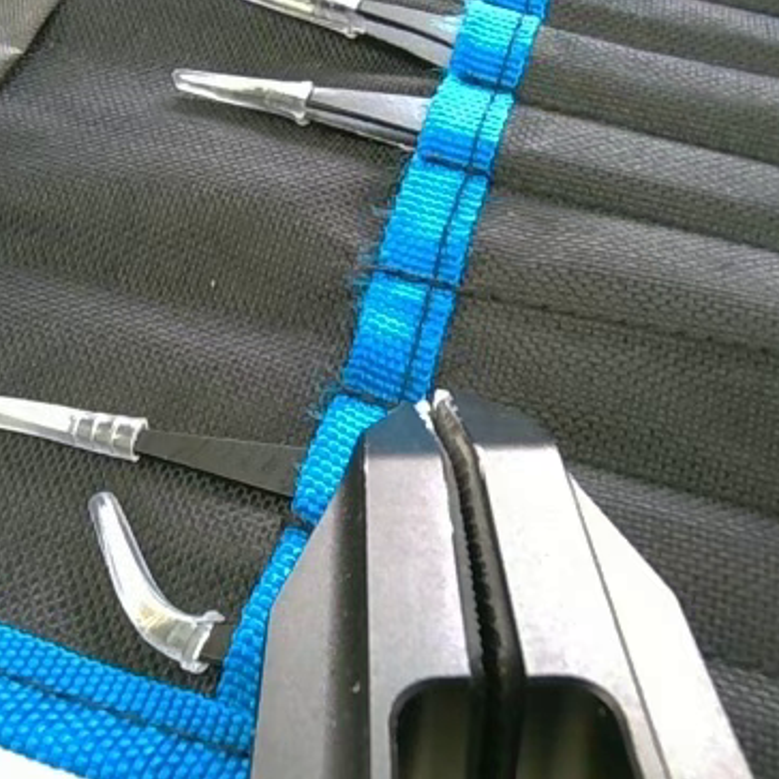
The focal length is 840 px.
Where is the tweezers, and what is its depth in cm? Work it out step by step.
Position in the image: (364, 112)
Opposite edges: (177, 83), (421, 124)
Apparent size = √((421 - 177)² + (124 - 83)²) = 247 px
Real size ≈ 4.0 cm
Depth = focal length × real size / apparent size = 840 × 4.0 / 247 = 13.6 cm
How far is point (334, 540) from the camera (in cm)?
7.1
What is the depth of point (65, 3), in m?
0.142
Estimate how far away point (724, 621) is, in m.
0.092
